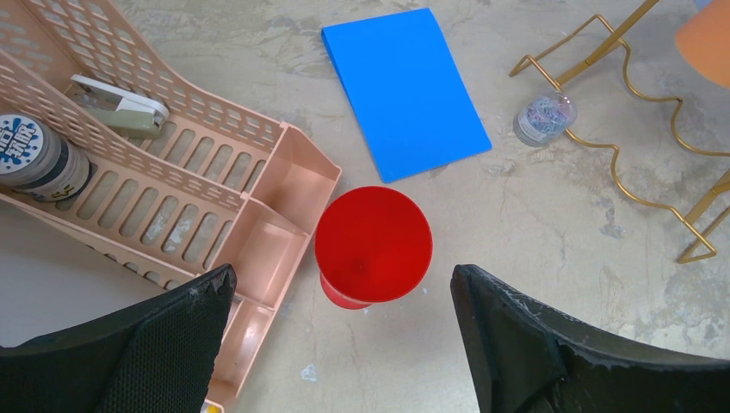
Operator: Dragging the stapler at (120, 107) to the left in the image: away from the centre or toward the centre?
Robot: away from the centre
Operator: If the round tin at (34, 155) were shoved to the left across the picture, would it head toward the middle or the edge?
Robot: the edge
